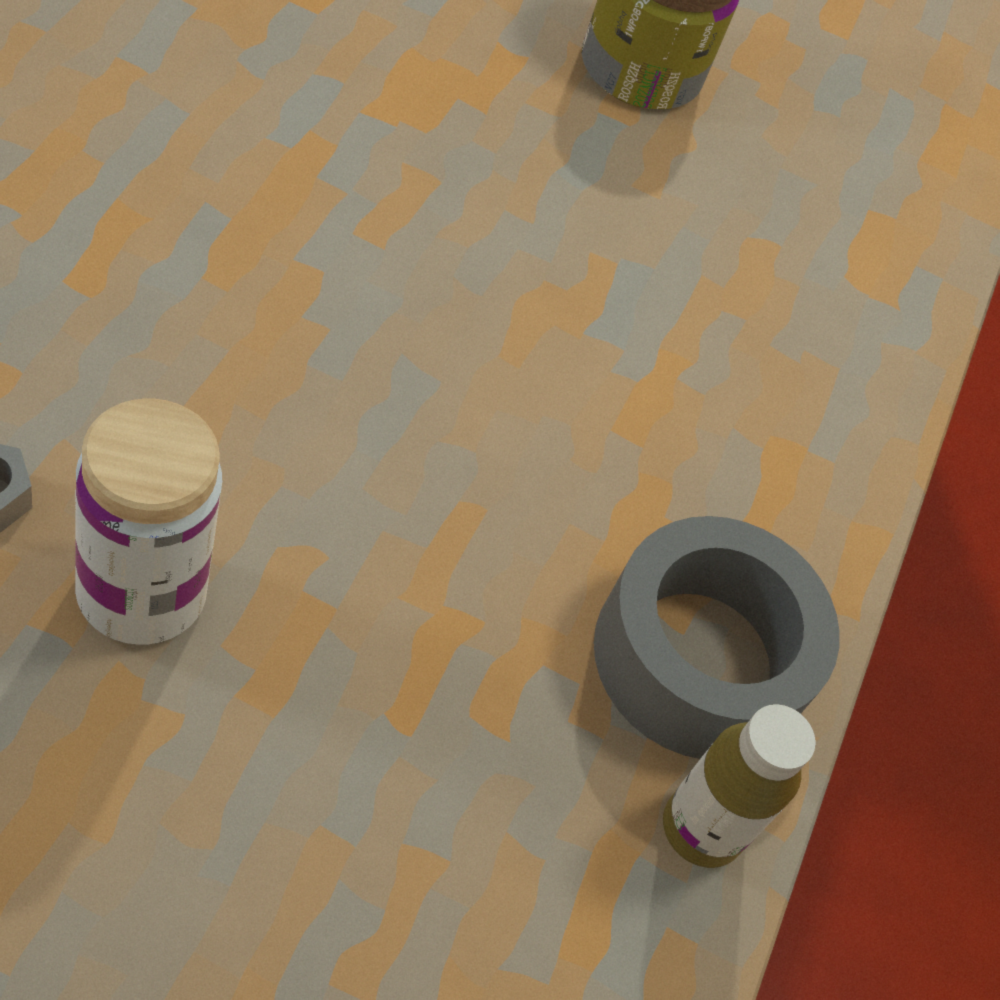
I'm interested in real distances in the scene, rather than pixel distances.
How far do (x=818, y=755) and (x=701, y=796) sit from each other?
0.363 ft

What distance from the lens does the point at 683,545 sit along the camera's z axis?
2.667 feet

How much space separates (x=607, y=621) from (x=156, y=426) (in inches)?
9.75

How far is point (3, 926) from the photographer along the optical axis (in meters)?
0.689

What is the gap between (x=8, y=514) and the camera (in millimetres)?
782

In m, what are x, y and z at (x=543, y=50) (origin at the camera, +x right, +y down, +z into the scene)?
(0.028, -0.294, 1.061)

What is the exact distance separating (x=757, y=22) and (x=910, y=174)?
0.515 feet

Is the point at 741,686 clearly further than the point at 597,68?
No

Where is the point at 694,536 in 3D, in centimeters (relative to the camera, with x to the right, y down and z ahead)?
(9.8, 1.8, 81.7)

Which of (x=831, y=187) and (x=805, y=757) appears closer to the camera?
(x=805, y=757)

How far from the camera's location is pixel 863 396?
3.145 feet

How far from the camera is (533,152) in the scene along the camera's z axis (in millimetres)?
1008

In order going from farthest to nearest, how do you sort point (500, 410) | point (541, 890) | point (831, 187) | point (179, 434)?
1. point (831, 187)
2. point (500, 410)
3. point (541, 890)
4. point (179, 434)

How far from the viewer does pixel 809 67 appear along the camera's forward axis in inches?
43.74

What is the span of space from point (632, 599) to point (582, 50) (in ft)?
1.425

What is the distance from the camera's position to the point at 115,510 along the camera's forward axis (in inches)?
26.62

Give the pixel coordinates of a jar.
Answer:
(146, 520)

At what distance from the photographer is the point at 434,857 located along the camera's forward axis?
747 mm
